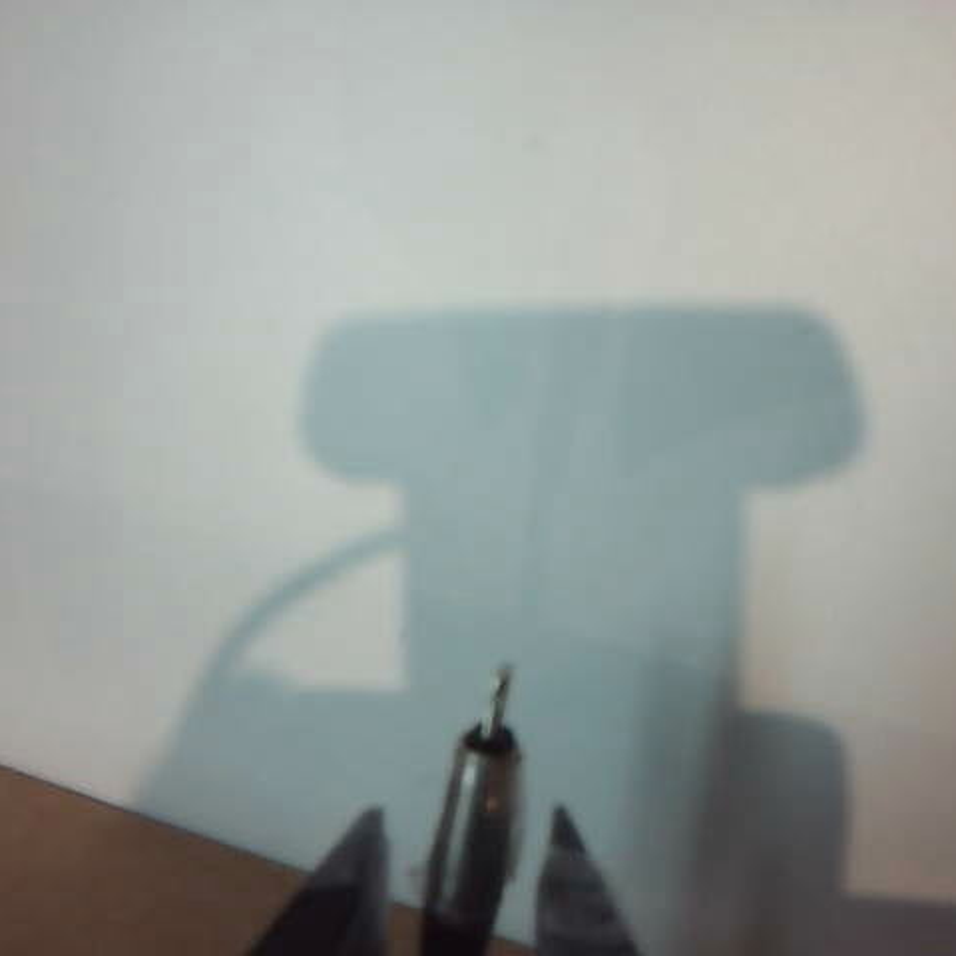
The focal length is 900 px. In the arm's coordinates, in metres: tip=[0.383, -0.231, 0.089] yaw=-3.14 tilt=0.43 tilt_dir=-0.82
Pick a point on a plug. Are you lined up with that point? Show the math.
Plug: at (477, 795)
Going straight down, the gripper lands at: (466, 842)
Error right in the image ≈ 0.002 m
Error up in the image ≈ 0.007 m
Image right, in the arm's axes = (cos(yaw), sin(yaw)) = (cos(-3.14), sin(-3.14)) = (-1.000, -0.002)
Image up, in the arm's axes = (-sin(yaw), cos(yaw)) = (0.002, -1.000)
Move = error right * image right + error up * image up = 0.002 * (-1.000, -0.002) + 0.007 * (0.002, -1.000) = (-0.002, -0.007) m
Target = tip + move = (0.383, -0.231) + (-0.002, -0.007) = (0.381, -0.238) m
Length of the move = sqrt((-0.002)^2 + (-0.007)^2) = 0.007 m
Lined up (within 0.02 m)? 0.007 < 0.02, so yes
